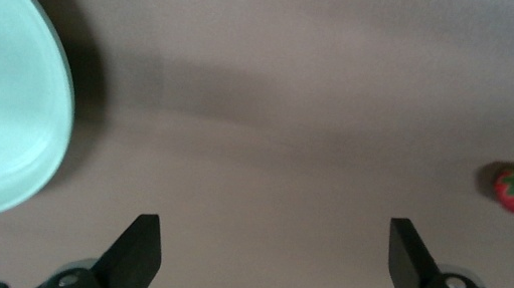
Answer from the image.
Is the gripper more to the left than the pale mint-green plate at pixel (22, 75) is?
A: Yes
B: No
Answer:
B
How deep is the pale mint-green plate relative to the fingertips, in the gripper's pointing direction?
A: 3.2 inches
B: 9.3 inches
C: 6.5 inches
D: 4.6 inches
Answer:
A
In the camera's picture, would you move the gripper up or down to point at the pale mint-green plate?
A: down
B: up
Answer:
B
